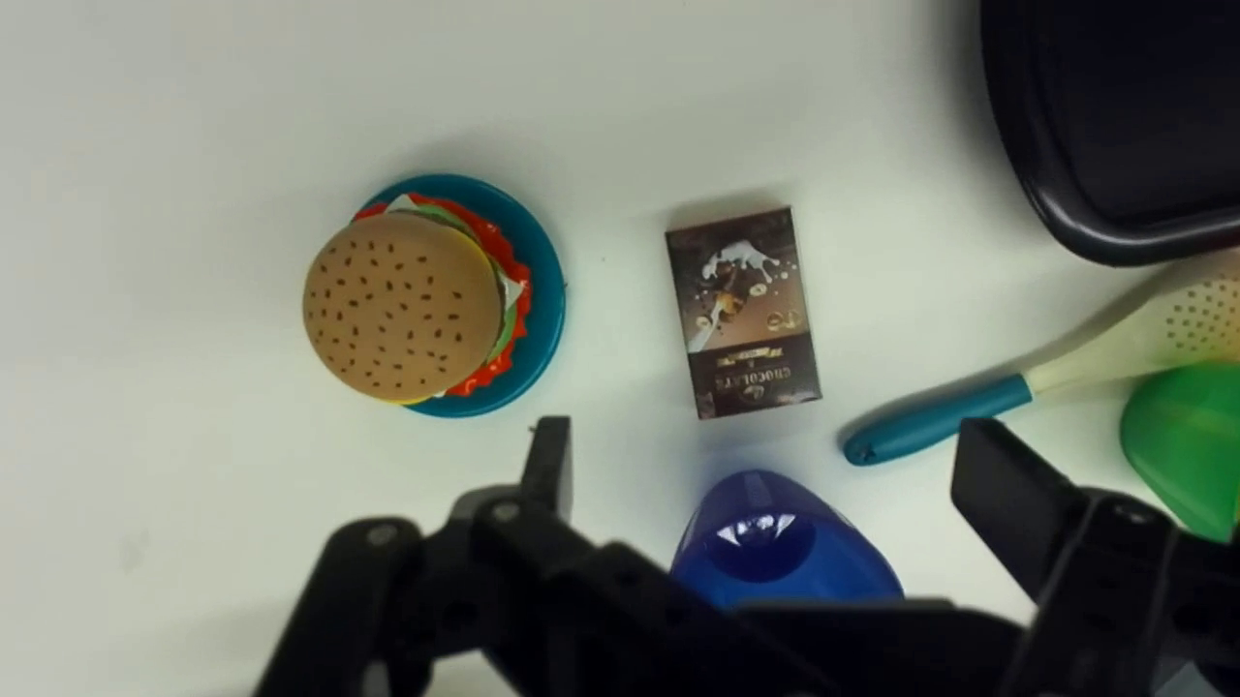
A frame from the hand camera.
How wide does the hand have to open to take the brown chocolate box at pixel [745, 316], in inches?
2

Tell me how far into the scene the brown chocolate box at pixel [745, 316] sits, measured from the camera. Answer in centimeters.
27

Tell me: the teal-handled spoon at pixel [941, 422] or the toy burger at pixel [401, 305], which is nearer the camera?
toy burger

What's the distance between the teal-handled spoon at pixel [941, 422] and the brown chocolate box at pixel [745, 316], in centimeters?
9

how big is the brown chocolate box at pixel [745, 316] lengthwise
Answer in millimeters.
74

